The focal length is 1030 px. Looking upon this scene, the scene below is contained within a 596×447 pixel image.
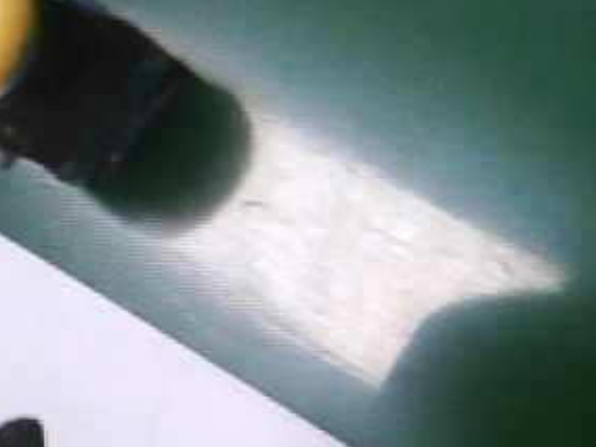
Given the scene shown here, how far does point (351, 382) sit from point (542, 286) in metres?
0.048

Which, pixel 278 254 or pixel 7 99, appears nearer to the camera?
pixel 7 99

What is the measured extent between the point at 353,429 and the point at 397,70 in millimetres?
83

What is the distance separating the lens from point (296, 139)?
24.1cm

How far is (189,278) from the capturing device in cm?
24.2

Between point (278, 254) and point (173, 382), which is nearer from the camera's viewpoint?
point (278, 254)

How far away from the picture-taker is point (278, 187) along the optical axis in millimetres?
240

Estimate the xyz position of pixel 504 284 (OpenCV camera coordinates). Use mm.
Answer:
(46, 14, 229)

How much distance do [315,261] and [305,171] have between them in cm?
2.1

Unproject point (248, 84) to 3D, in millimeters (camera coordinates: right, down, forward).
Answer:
(-12, -33, 244)

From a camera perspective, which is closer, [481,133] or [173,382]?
[481,133]

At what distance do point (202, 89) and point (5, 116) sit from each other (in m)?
0.067

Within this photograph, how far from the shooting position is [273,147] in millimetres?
241

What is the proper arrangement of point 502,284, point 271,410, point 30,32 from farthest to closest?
point 271,410, point 502,284, point 30,32

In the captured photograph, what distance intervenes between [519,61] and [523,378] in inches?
2.82

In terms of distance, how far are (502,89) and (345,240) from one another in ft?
0.164

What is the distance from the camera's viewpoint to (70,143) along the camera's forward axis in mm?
211

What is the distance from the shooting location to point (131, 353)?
0.319 m

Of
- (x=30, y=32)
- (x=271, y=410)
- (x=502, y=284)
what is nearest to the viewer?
(x=30, y=32)

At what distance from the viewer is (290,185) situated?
0.240 m

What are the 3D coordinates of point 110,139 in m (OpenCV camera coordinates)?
(-0.040, -0.018, 0.224)

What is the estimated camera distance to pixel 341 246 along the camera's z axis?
237 millimetres

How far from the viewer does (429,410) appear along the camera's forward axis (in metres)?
0.230
